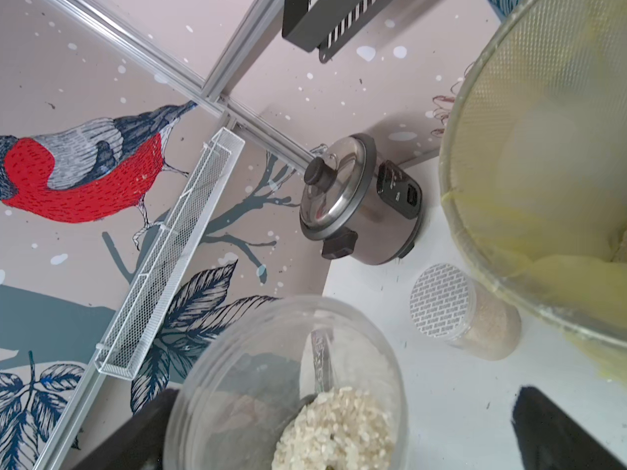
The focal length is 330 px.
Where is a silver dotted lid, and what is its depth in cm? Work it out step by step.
Pixel: (442, 301)
Endpoints: (431, 336), (454, 266)
Size in the image = √((454 - 431)² + (336 - 266)²) = 74 px
Physical size ≈ 8.1 cm
Depth = focal length · physical size / size in the image = 330 · 8.1 / 74 = 36.1 cm
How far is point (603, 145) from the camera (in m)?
0.312
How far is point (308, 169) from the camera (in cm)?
59.4
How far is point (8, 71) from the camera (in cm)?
57.1
